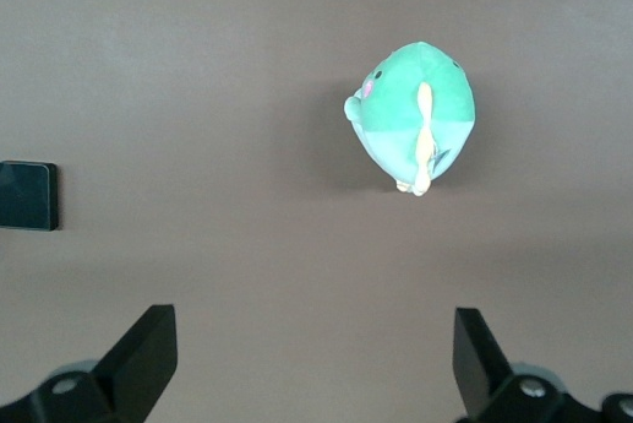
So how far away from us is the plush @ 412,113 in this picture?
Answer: approximately 0.408 m
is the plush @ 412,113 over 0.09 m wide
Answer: yes
